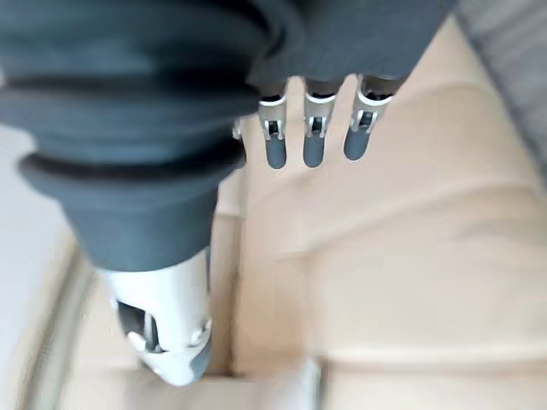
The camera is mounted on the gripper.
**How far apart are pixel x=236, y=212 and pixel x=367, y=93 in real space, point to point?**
25.9in

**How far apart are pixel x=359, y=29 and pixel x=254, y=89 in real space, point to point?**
1.1in

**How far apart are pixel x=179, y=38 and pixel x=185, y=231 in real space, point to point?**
1.4in

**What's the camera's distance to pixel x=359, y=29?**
2.5in

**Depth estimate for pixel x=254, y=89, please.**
2.4in

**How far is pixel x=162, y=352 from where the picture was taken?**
3.5in

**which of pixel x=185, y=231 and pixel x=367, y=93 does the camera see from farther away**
pixel x=367, y=93

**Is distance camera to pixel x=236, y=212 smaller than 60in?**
yes

